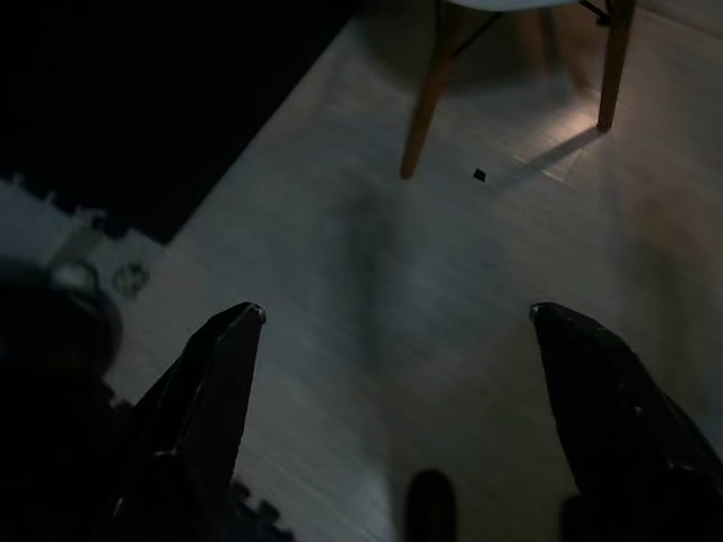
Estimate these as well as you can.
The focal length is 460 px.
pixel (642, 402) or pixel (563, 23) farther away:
pixel (563, 23)
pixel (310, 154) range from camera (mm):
847
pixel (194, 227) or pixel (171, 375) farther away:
pixel (194, 227)
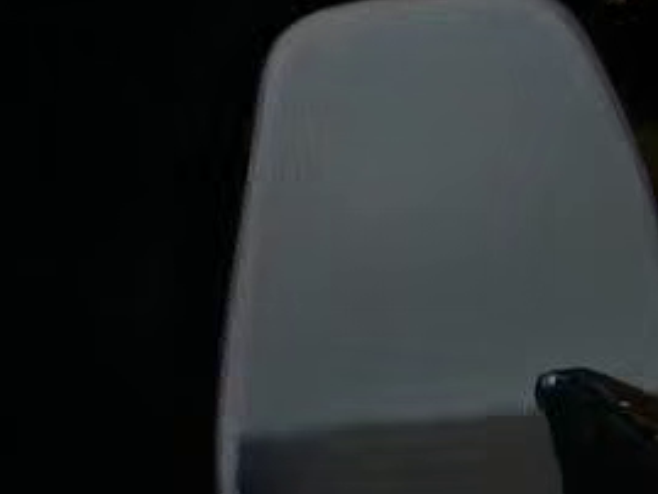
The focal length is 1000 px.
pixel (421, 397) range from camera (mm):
825
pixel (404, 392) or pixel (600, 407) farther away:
pixel (404, 392)
